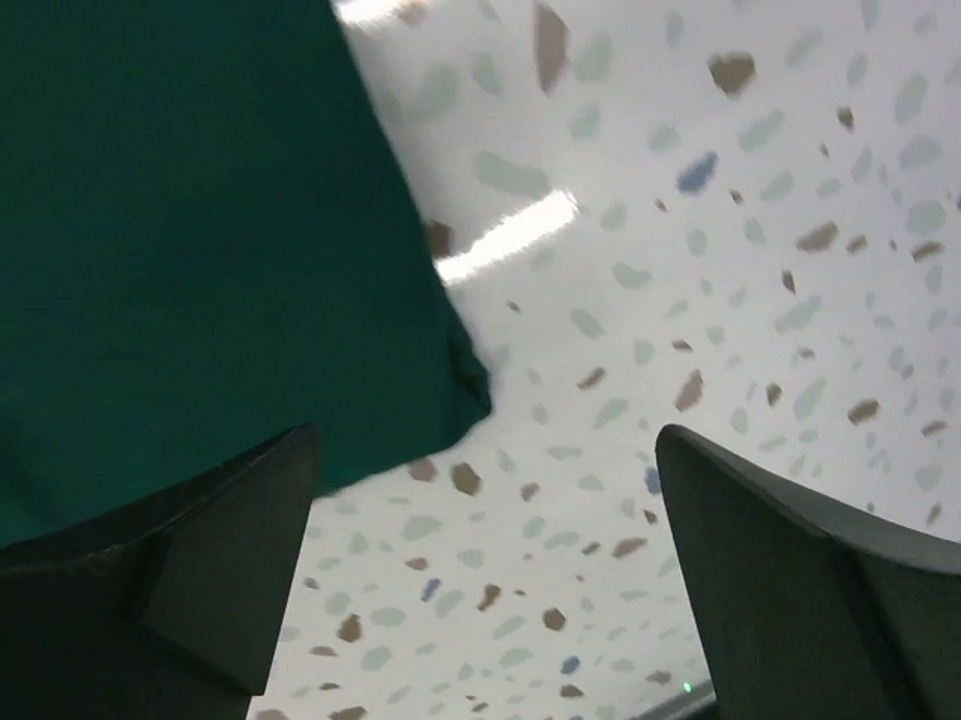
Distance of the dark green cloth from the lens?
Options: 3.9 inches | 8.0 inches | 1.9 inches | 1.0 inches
8.0 inches
